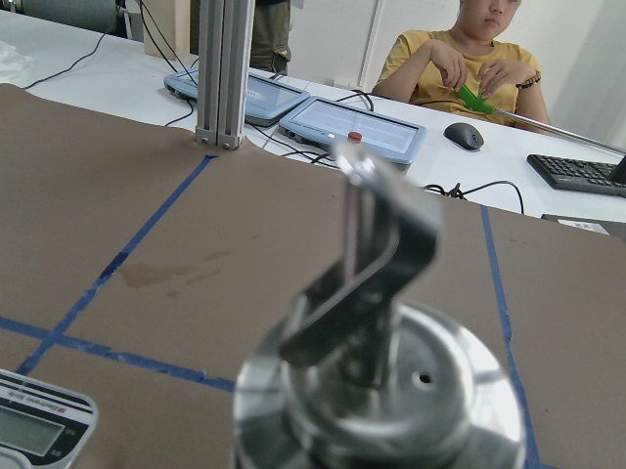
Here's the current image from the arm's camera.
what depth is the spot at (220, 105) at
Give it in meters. 0.624 meters
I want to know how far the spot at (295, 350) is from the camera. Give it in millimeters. 159 millimeters
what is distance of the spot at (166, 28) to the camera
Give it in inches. 48.0 inches
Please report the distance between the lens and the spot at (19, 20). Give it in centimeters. 133.3 centimeters
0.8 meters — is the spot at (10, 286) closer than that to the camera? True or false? True
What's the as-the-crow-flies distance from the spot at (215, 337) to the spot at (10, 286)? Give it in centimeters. 18.9 centimeters
